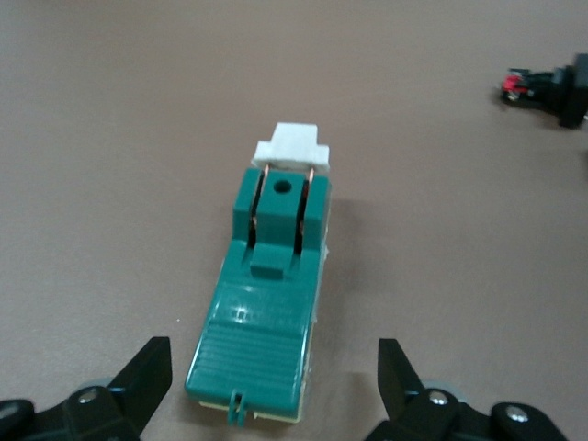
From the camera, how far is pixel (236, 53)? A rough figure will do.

The distance between the lens and pixel (236, 53) is 337 mm.

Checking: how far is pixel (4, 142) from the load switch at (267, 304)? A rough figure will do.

The load switch at (267, 304) lies at a distance from pixel (4, 142) of about 252 mm.

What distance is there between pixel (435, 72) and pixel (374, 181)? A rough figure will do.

Pixel (435, 72) and pixel (374, 181) are 152 mm apart.

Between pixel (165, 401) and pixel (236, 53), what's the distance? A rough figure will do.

The Euclidean distance from pixel (165, 401) to pixel (236, 53) measures 301 mm.

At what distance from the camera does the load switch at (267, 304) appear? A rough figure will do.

The estimated depth of the load switch at (267, 304) from the camera is 151 mm.

